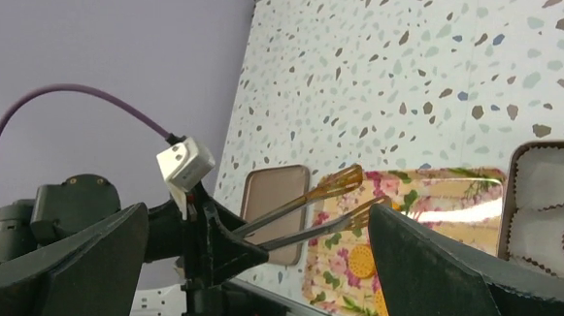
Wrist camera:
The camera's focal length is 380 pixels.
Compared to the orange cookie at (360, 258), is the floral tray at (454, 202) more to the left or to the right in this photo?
right
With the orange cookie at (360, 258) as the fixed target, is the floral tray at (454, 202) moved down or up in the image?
down
